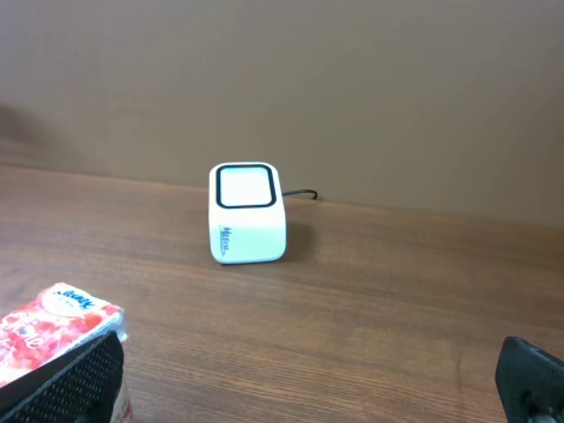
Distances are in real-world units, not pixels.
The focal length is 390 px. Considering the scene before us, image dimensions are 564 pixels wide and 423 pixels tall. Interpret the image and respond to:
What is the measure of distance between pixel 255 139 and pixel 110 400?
22.02 inches

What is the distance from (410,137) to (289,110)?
18.5 centimetres

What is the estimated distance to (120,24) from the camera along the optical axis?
23.87 inches

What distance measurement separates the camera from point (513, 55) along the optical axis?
478 millimetres

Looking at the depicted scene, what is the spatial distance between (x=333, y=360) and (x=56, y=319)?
0.214 meters

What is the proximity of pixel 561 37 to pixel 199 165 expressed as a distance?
55.2cm

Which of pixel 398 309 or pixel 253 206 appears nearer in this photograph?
pixel 398 309

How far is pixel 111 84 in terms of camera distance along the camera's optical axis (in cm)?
65.4

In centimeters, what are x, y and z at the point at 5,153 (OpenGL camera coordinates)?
(-52.8, 11.0, -77.8)

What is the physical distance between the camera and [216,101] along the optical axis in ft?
2.030

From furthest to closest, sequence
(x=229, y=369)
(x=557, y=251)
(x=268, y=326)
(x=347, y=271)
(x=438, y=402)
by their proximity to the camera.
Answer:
(x=557, y=251)
(x=347, y=271)
(x=268, y=326)
(x=229, y=369)
(x=438, y=402)

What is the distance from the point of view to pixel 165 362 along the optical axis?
33.5 cm

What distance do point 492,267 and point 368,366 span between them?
0.235m

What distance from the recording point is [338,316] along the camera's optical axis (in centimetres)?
38.3

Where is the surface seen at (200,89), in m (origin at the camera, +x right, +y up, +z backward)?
(-0.126, 0.191, -0.617)

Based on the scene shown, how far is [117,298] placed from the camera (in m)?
0.413

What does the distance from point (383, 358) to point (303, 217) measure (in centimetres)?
28.4

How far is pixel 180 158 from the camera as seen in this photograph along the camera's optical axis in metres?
0.680

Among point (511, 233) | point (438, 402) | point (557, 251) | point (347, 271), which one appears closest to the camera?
point (438, 402)

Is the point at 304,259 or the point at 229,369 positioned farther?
the point at 304,259

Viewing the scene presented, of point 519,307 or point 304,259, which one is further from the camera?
point 304,259

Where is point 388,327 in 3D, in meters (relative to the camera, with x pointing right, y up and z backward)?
(0.103, -0.112, -0.367)

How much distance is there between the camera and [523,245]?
1.662ft
